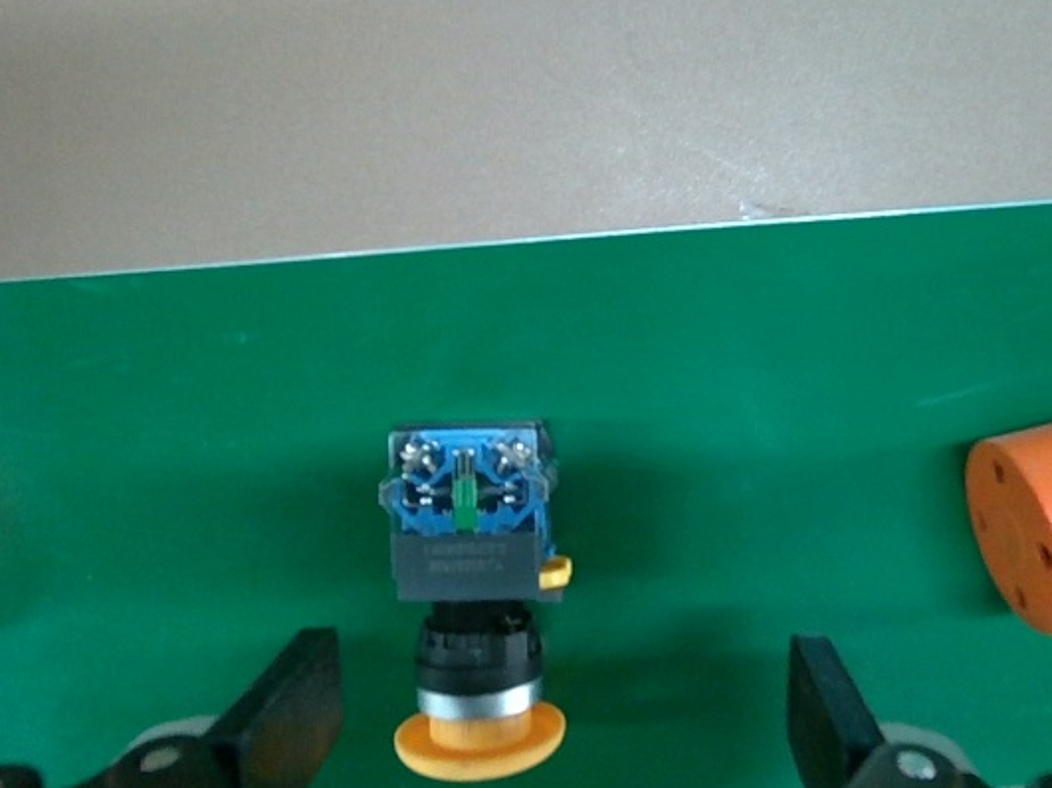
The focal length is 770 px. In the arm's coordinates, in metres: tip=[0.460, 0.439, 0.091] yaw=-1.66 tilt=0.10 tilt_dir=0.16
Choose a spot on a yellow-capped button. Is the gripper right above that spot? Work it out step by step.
Yellow-capped button: pixel (468, 569)
Where the gripper would land: (580, 611)
Gap right in the image ≈ -0.023 m
Gap up in the image ≈ 0.018 m
Image right, in the arm's axes = (cos(yaw), sin(yaw)) = (cos(-1.66), sin(-1.66)) = (-0.089, -0.996)
Image up, in the arm's axes = (-sin(yaw), cos(yaw)) = (0.996, -0.089)
Move = gap right × image right + gap up × image up = -0.023 × (-0.089, -0.996) + 0.018 × (0.996, -0.089) = (0.020, 0.021) m
Goal = tip + move = (0.460, 0.439) + (0.020, 0.021) = (0.480, 0.460) m
Distance to move = √(0.020² + 0.021²) = 0.029 m
Lined up (within 0.02 m)? 0.029 ≥ 0.02, so no
